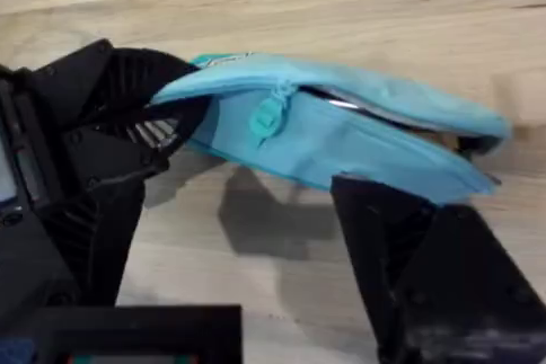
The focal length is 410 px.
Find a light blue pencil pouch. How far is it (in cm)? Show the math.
Pixel: (311, 121)
Edges: (155, 96), (482, 153)
Apparent size = √((482 - 155)² + (153 - 96)²) = 332 px
True size ≈ 20.4 cm
Distance = focal length × true size / apparent size = 410 × 20.4 / 332 = 25.2 cm
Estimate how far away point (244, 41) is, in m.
0.347
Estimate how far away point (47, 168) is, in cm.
23.2
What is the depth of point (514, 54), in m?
0.276
